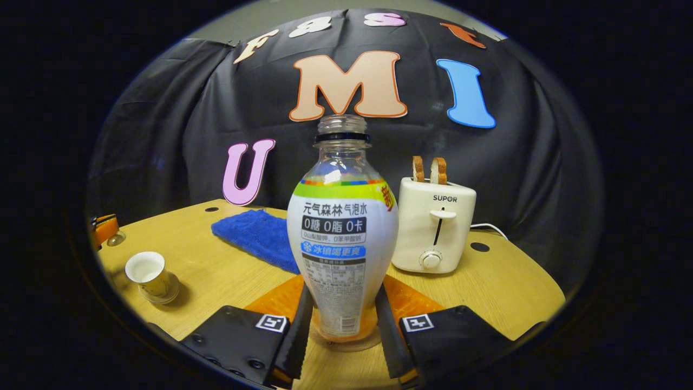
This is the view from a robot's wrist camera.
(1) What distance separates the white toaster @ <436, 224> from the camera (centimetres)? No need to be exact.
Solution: 23 centimetres.
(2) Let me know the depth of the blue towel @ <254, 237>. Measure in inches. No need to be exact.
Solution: 12 inches.
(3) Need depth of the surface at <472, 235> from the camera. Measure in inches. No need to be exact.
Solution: 16 inches.
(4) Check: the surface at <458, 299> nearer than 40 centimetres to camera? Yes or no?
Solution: Yes.
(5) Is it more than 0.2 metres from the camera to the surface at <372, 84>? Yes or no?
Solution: Yes.
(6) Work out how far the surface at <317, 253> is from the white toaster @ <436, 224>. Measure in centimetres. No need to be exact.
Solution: 22 centimetres.
